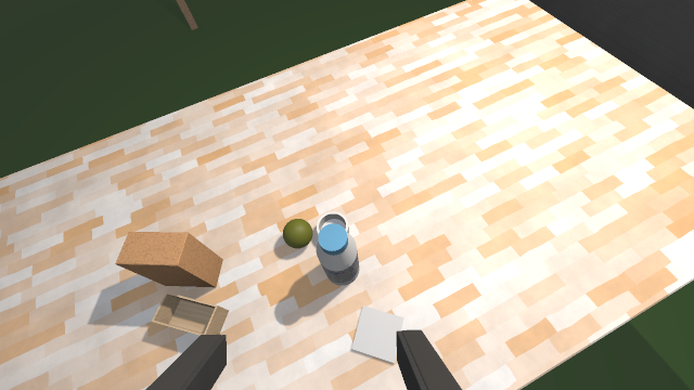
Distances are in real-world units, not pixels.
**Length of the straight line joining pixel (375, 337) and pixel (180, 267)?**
23.1 centimetres

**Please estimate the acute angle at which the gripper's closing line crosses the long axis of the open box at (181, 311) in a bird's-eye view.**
15°

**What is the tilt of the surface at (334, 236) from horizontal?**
0°

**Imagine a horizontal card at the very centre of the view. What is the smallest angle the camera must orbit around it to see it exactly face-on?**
30°

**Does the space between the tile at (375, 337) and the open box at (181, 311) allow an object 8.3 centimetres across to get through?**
yes

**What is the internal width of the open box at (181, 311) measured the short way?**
3.1 centimetres

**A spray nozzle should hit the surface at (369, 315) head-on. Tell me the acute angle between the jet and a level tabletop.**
90°

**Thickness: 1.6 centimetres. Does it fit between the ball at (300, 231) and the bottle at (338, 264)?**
yes

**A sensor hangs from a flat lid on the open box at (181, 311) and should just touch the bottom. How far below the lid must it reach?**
3.1 centimetres

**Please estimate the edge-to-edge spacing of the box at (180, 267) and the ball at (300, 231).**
8.9 centimetres

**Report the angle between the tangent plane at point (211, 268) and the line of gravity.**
0°

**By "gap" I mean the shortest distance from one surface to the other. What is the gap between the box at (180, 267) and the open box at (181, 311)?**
1.5 centimetres

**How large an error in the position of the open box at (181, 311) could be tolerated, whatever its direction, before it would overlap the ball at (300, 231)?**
10.7 centimetres

